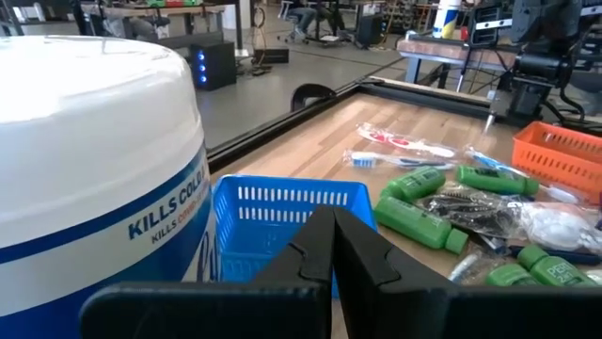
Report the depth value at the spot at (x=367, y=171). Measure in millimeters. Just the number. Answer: 460
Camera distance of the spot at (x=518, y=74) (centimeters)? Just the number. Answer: 60.4
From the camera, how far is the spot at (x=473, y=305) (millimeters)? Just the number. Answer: 35
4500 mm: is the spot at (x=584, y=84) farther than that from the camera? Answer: no
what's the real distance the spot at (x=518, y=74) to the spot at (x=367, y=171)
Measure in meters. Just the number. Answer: 0.414
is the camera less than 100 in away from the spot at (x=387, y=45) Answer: no
